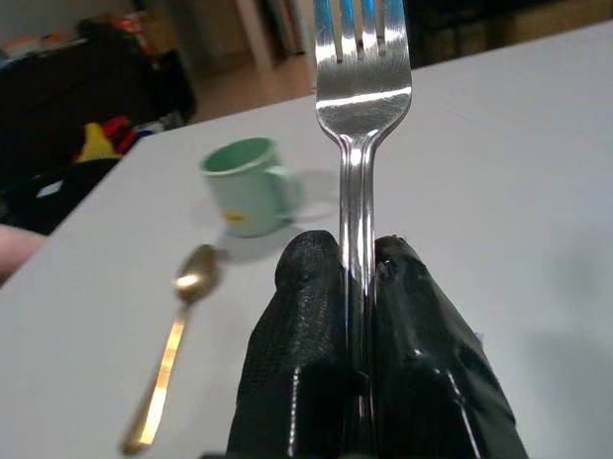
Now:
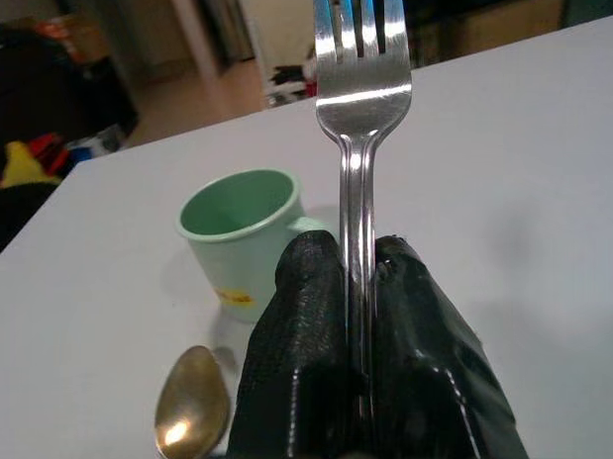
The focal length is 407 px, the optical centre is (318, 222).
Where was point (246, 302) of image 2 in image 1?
[241, 220]
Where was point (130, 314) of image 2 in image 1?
[165, 235]
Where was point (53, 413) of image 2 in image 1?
[110, 289]
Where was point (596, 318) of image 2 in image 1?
[482, 242]
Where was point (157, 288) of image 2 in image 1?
[187, 220]
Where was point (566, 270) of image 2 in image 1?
[476, 213]
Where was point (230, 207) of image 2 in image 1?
[238, 158]
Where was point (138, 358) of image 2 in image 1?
[167, 260]
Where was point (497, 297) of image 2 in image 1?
[420, 228]
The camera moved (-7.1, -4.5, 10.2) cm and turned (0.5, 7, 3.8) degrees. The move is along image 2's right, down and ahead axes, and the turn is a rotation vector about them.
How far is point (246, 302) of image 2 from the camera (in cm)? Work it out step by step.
In image 1: (241, 220)
Lens distortion: small
Corrected for the turn = (241, 220) rotated by (-0.5, -7, -3.8) degrees = (188, 231)
Disparity in y = 231 - 302 = -71 px
Pixels from centre = 231 - 222 = 9 px
Depth = (focal length * move down - pixels from centre * move ahead) / disparity = (407 * (-4.5) - 9 * 10.2) / (-71) = (-1831.5 - 91.8) / (-71) = -1923.3 / (-71) = 27.1 cm
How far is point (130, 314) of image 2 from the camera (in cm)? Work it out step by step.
In image 1: (165, 235)
Lens distortion: small
Corrected for the turn = (165, 235) rotated by (-0.5, -7, -3.8) degrees = (107, 252)
Disparity in y = 252 - 314 = -62 px
Pixels from centre = 252 - 222 = 30 px
Depth = (focal length * move down - pixels from centre * move ahead) / disparity = (407 * (-4.5) - 30 * 10.2) / (-62) = (-1831.5 - 306) / (-62) = -2137.5 / (-62) = 34.5 cm
